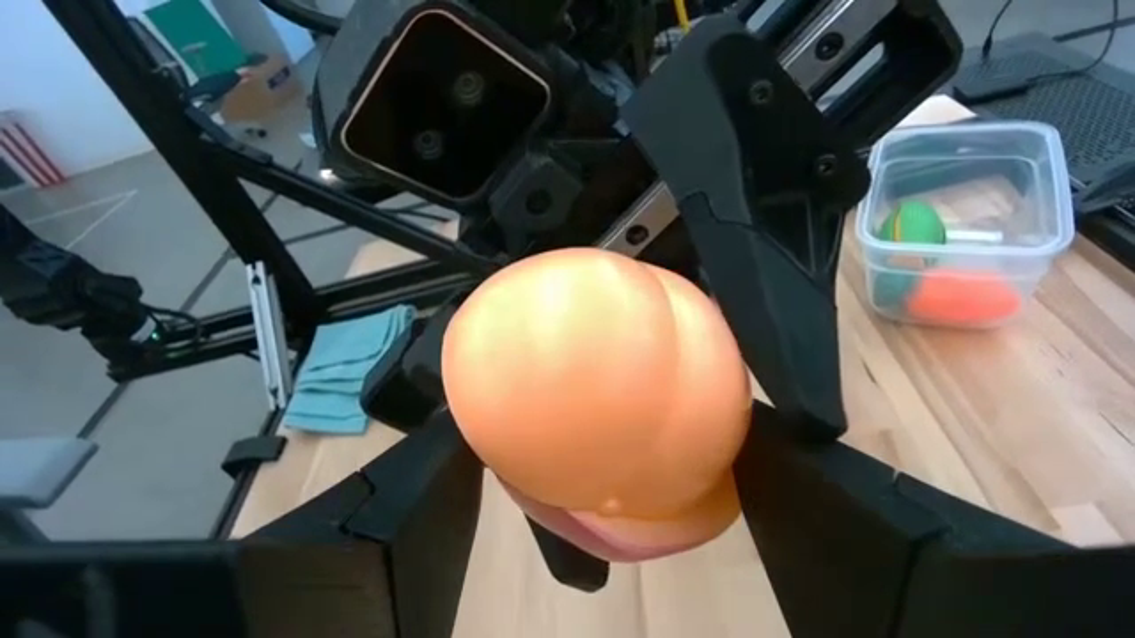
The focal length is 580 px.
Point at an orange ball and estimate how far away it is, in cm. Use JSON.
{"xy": [596, 374], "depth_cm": 7.9}
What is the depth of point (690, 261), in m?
0.163
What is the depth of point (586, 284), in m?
0.083
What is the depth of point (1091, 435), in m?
0.341
